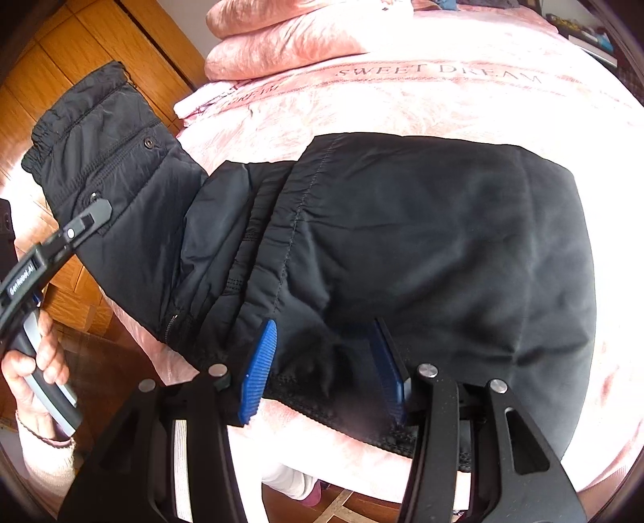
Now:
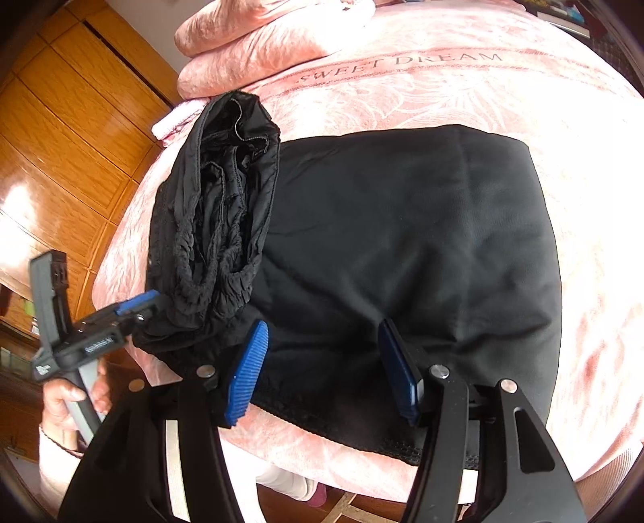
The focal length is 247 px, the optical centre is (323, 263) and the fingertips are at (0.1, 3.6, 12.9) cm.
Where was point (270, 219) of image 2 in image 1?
[328, 211]
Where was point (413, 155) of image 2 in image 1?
[481, 168]
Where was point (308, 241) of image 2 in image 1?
[378, 240]
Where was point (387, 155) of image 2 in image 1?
[456, 165]
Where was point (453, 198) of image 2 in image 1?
[519, 218]
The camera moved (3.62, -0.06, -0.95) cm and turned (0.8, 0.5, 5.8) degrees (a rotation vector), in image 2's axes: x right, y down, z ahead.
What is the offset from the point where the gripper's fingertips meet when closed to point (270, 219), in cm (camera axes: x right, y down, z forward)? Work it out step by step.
Same point in image 1: (328, 211)
Lens distortion: small
Corrected for the turn = (328, 211) rotated by (-0.8, -0.5, -5.8) degrees = (321, 214)
Parallax in x = 321 - 270 = 51 px
Pixels from centre = 321 - 323 = -2 px
Depth = (focal length × move right - pixels from centre × move ahead) / parallax = (247 × 3.62 - (-2) × (-0.95)) / 51 = (894.14 - 1.9) / 51 = 892.24 / 51 = 17.5 cm
Right of the camera = (x - centre x) × depth / focal length = (270 - 323) × 17.5 / 247 = -3.8 cm
Down from the camera = (y - centre y) × depth / focal length = (219 - 263) × 17.5 / 247 = -3.1 cm
From the fingertips = (right, down, depth) - fingertips = (-3.8, -3.1, 17.5) - (0.1, 3.6, 12.9) = (-3.9, -6.7, 4.6) cm
Between the fingers? no
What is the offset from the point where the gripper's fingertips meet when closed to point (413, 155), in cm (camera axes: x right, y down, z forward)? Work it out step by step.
Same point in image 1: (481, 168)
Lens distortion: too large to triangulate
Estimated depth ≈ 13.1 cm
Right of the camera ≈ 5.4 cm
Down from the camera ≈ -6.5 cm
From the fingertips = (right, down, depth) - fingertips = (5.4, -6.5, 13.1) - (0.1, 3.6, 12.9) = (5.3, -10.1, 0.2) cm
Between the fingers? no
